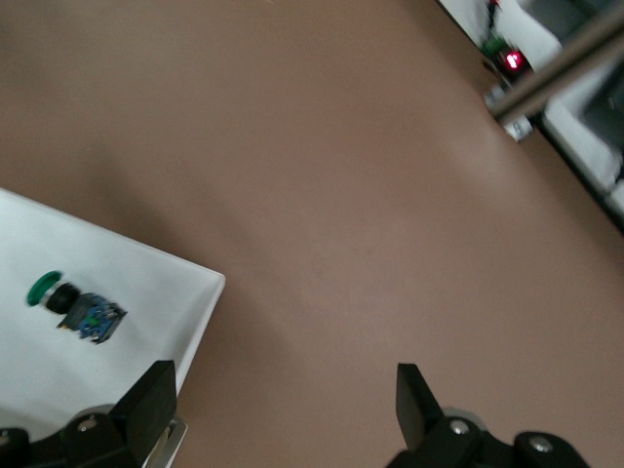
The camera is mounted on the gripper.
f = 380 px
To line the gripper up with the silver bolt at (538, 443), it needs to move 6.7 cm to the right.
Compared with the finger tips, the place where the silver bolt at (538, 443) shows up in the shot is lower.
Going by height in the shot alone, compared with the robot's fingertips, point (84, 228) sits higher.
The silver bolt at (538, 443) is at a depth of 9.5 cm.
